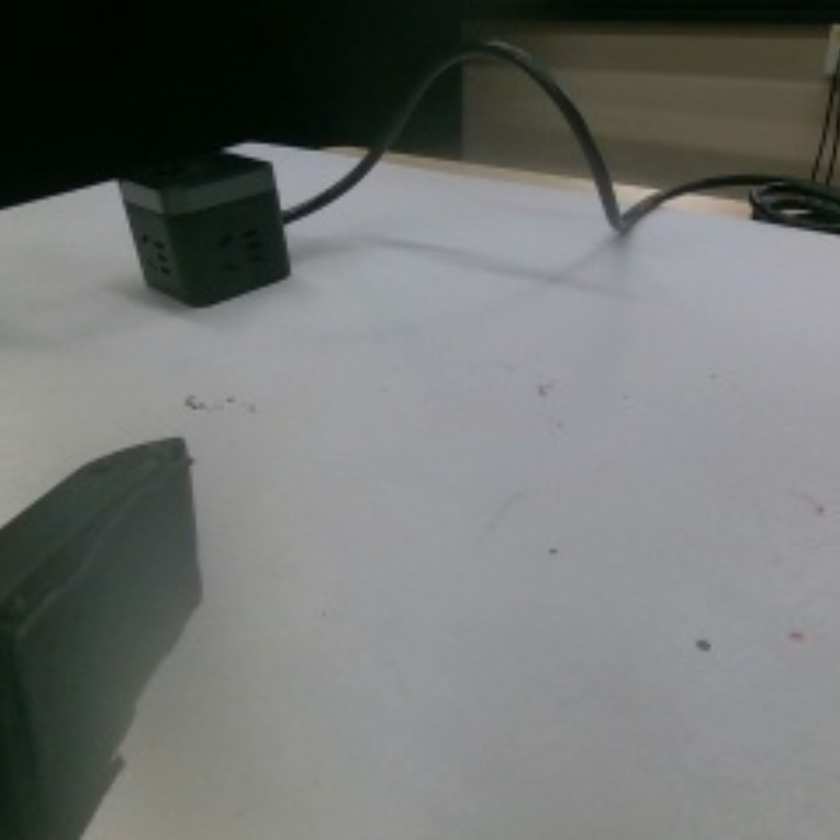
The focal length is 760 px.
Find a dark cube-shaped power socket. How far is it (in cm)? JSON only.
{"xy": [204, 225], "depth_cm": 34.7}
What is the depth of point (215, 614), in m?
0.193
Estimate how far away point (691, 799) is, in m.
0.145
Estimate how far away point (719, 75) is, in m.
1.427
